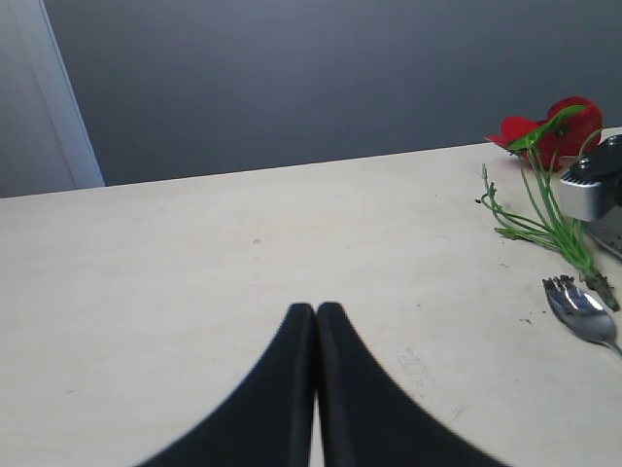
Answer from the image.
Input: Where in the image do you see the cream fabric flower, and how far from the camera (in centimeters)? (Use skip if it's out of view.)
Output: skip
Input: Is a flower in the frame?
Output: Yes.
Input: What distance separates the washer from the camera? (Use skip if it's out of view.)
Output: skip
